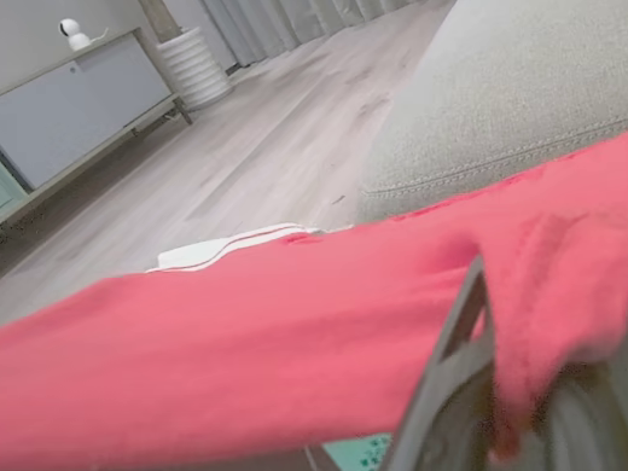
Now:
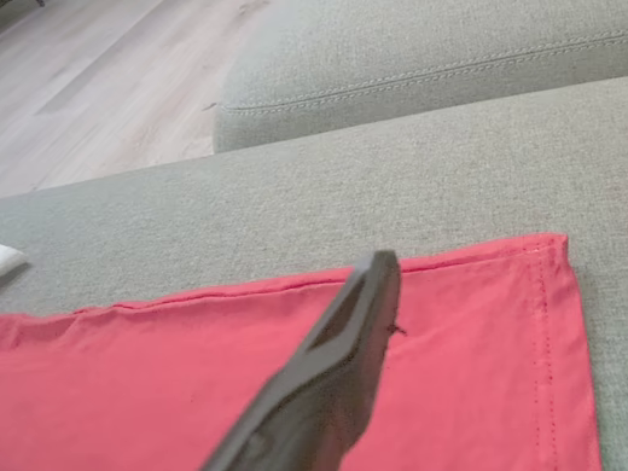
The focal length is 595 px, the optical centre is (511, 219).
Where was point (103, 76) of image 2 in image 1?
[243, 181]
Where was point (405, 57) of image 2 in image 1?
[542, 123]
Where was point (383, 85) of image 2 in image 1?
[522, 154]
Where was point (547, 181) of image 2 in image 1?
out of view
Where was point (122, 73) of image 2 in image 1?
[259, 176]
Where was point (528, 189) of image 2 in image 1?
out of view
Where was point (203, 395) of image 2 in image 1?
out of view
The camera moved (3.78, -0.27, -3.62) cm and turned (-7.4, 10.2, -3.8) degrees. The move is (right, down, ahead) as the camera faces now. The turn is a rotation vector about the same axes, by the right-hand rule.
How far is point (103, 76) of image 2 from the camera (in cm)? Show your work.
Match in image 1: (243, 181)
Lens distortion: small
With the camera's turn undone = (243, 181) rotated by (7.4, -10.2, 3.8) degrees = (102, 70)
Disparity in y = 70 - 76 = -6 px, too small to triangulate
Depth by eye ~ 164.8 cm
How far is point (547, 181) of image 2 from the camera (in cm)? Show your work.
Match in image 1: out of view, so can't triangulate
Depth by eye ~ 26.6 cm
